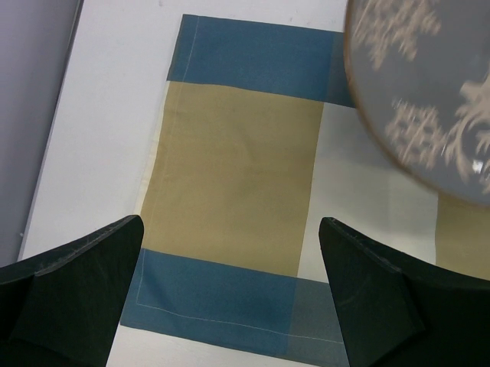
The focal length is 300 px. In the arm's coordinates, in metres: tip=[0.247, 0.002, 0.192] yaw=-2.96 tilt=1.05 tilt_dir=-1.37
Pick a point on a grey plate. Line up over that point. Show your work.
Grey plate: at (417, 53)
Where the gripper would land: (242, 231)
Error right in the picture ≈ 0.107 m
Error up in the picture ≈ 0.098 m
Picture right, in the arm's axes = (cos(yaw), sin(yaw)) = (cos(-2.96), sin(-2.96)) = (-0.984, -0.181)
Picture up, in the arm's axes = (-sin(yaw), cos(yaw)) = (0.181, -0.984)
Move = error right × picture right + error up × picture up = 0.107 × (-0.984, -0.181) + 0.098 × (0.181, -0.984) = (-0.088, -0.116) m
Target = tip + move = (0.247, 0.002) + (-0.088, -0.116) = (0.159, -0.114) m
Distance to move = √((-0.088)² + (-0.116)²) = 0.146 m
Already lined up (within 0.02 m)? 0.146 ≥ 0.02, so no
